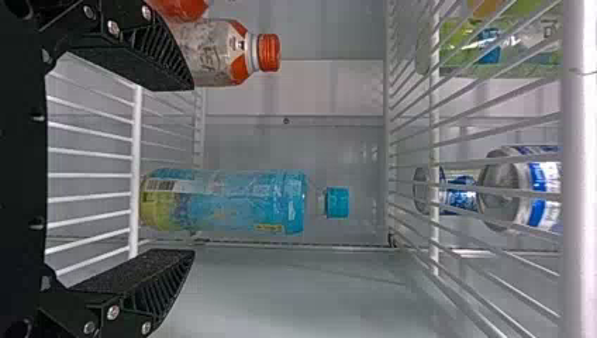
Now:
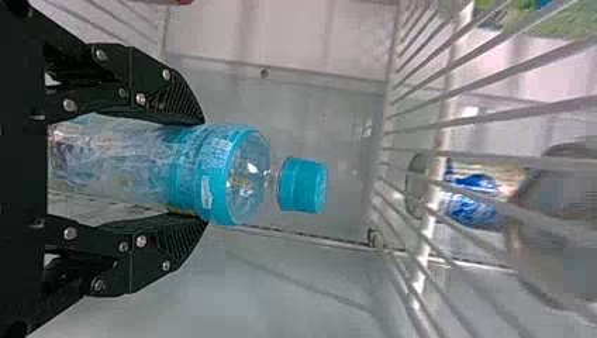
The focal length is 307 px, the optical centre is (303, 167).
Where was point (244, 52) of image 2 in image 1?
[271, 109]
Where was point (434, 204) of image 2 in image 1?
[436, 199]
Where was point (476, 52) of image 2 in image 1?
[445, 100]
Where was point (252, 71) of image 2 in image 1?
[276, 120]
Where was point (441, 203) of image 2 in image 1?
[441, 199]
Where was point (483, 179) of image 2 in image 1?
[467, 179]
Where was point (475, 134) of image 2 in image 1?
[458, 149]
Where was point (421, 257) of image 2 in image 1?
[434, 237]
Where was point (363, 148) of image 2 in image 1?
[374, 170]
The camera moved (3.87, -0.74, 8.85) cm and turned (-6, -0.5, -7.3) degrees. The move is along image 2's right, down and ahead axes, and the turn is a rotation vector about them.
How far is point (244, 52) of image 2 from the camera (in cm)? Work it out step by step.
Match in image 1: (271, 109)
Lens distortion: small
Corrected for the turn = (271, 109) rotated by (6, 0.5, 7.3) degrees = (283, 71)
Shift in x = 283 - 244 = 39 px
Pixels from centre = 283 - 303 = -20 px
Depth = (focal length * move right - pixels from centre * move ahead) / shift = (307 * 3.87 - (-20) * 8.85) / 39 = (1188.09 - (-177)) / 39 = 1365.09 / 39 = 35.0 cm
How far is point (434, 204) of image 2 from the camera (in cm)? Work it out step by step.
Match in image 1: (436, 199)
Lens distortion: small
Corrected for the turn = (436, 199) rotated by (6, 0.5, 7.3) degrees = (435, 184)
Shift in y = 184 - 204 = -20 px
Pixels from centre = 184 - 167 = 17 px
Depth = (focal length * move down - pixels from centre * move ahead) / shift = (307 * (-0.74) - 17 * 8.85) / (-20) = (-227.18 - 150.45) / (-20) = -377.63 / (-20) = 18.9 cm
